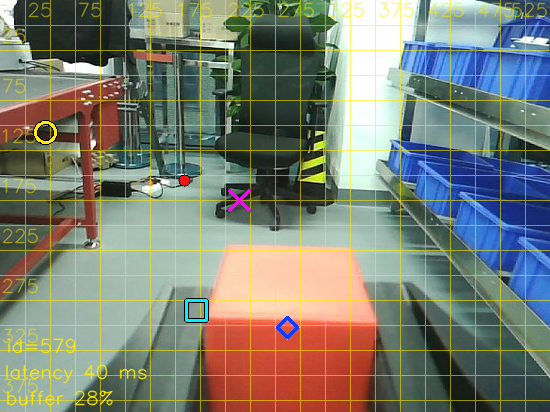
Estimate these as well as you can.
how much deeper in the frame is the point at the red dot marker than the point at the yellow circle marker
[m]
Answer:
1.20m.
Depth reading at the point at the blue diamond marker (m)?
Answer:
0.08m.
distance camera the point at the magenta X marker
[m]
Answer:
2.73m.
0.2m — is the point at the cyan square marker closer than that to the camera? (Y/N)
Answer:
Y.
